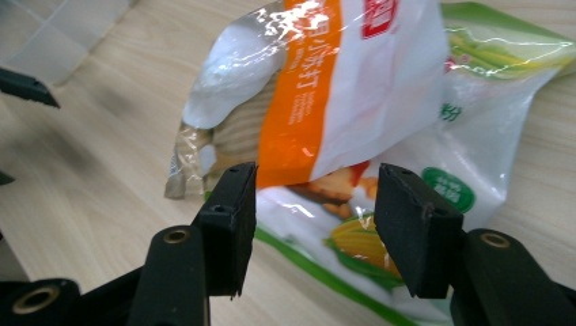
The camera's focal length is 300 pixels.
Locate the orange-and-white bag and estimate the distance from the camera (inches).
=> 340,87, 6.1 inches
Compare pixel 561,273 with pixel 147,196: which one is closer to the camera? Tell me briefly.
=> Pixel 561,273.
